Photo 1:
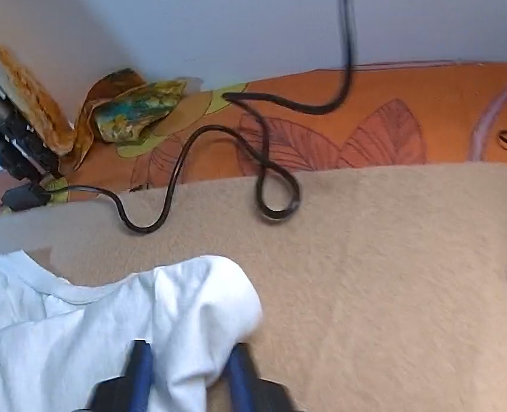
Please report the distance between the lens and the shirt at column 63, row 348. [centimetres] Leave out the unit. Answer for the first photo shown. 14.1
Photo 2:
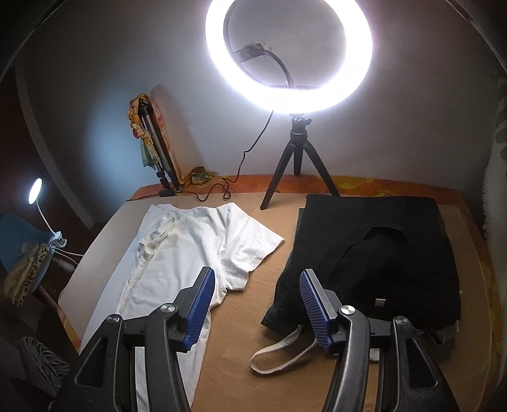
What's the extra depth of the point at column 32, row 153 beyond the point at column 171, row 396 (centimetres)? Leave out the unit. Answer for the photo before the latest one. 15.2
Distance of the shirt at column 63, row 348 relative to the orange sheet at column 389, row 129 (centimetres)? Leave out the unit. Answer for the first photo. 19.0
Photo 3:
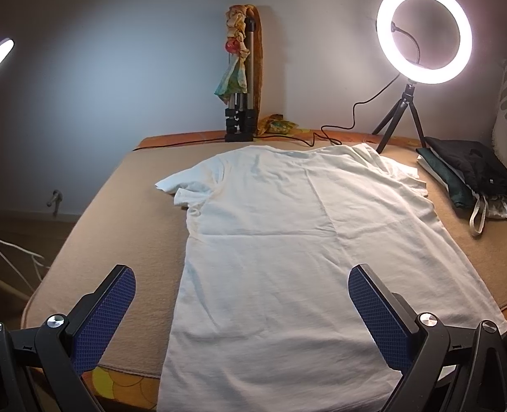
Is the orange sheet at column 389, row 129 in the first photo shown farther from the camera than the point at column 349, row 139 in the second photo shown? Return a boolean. False
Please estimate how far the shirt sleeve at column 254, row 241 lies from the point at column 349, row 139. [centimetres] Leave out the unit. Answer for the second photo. 30.9
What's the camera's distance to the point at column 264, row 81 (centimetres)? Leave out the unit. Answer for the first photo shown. 23.5
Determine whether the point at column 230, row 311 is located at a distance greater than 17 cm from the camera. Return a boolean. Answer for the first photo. False
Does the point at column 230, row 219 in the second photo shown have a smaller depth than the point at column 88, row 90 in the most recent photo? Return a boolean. True
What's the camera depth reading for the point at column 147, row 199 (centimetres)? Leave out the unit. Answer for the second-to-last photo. 62.7
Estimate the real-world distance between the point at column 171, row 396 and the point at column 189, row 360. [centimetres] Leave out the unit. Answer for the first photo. 1.4
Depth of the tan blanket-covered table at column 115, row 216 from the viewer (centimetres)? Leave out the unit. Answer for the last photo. 37.8
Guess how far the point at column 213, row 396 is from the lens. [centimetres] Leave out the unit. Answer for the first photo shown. 12.5
